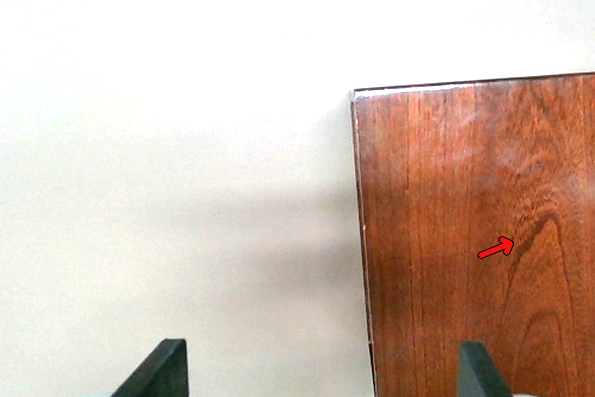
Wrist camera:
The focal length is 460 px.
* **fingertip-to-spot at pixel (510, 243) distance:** 26.5 cm
